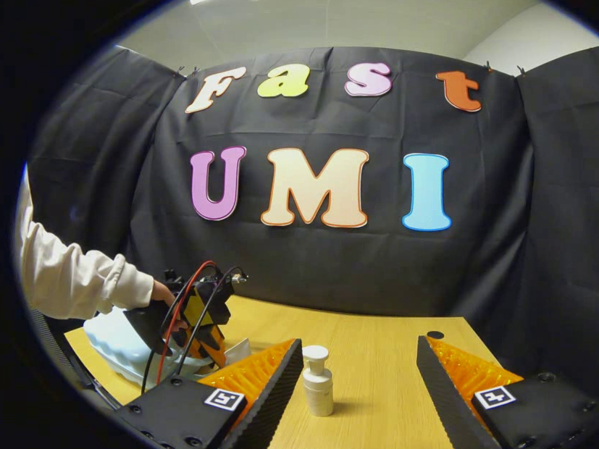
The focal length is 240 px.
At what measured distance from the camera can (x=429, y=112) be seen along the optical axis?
72.4 centimetres

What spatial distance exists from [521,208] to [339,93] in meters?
0.94

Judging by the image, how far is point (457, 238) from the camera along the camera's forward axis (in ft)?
2.14

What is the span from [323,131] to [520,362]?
1.35m

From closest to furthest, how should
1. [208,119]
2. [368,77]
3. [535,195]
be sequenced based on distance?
[535,195] → [368,77] → [208,119]

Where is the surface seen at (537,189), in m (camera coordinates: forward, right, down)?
(0.511, 0.865, -0.183)

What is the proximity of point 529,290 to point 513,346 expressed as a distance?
0.982 ft

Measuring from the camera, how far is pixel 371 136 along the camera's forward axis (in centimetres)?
79.0

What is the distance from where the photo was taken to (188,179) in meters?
0.94

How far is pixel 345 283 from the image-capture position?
769 millimetres

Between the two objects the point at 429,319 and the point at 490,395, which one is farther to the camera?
the point at 429,319

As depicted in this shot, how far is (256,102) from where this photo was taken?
3.023ft

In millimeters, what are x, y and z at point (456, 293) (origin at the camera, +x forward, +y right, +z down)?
(661, 559, 288)

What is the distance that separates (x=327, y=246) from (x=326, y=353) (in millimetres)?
517

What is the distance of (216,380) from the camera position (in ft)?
0.28

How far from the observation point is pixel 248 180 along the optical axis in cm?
86.1

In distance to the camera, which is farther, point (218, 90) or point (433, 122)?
point (218, 90)
